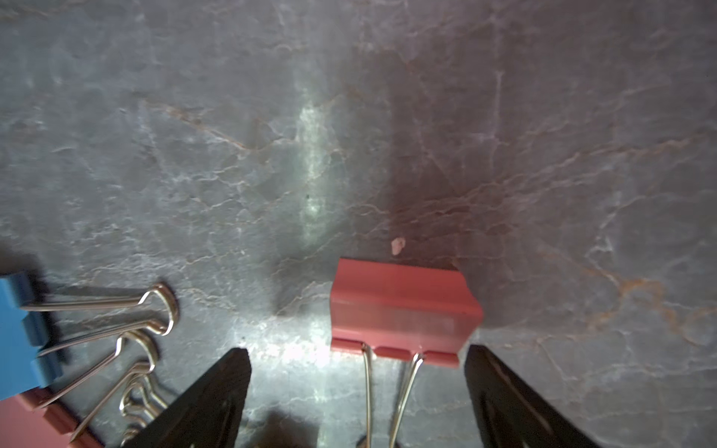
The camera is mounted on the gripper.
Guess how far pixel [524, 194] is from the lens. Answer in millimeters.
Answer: 97
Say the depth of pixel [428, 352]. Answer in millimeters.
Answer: 96
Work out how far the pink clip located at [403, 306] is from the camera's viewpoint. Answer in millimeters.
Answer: 86
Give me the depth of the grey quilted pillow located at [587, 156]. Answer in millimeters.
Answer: not visible
